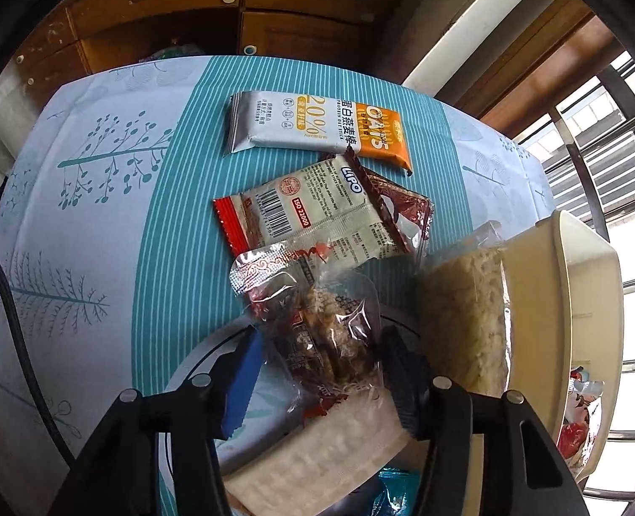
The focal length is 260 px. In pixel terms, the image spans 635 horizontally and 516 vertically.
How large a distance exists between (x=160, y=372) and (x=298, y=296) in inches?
3.45

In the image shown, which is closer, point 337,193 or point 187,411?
point 187,411

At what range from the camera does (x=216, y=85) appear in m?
0.161

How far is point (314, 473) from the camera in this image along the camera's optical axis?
0.336 ft

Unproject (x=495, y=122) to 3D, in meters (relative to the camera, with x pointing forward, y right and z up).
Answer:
(0.391, 0.368, 0.285)

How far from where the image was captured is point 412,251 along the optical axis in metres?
0.148

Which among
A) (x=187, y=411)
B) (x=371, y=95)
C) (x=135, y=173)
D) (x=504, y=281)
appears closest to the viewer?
(x=187, y=411)

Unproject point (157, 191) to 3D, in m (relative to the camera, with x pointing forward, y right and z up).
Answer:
(0.133, -0.097, 0.041)

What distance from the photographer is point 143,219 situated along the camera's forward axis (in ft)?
0.419

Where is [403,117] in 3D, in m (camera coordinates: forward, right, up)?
(0.196, 0.075, 0.124)

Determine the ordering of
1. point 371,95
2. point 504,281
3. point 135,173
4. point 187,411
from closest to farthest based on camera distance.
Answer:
1. point 187,411
2. point 504,281
3. point 135,173
4. point 371,95

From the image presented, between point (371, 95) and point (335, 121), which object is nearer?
point (335, 121)

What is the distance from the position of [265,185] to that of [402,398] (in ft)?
0.400

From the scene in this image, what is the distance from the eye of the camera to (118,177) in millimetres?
128

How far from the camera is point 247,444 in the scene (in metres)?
0.112

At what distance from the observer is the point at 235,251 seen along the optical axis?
13.1cm

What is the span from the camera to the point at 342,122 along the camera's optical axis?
15.2cm

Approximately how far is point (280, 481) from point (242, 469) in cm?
2.1

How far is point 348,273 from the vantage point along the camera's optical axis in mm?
127

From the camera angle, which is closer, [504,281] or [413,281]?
[504,281]

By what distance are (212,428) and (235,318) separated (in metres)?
0.072

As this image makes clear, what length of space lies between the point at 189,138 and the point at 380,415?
0.676 ft

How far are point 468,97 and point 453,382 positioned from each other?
56.1 centimetres
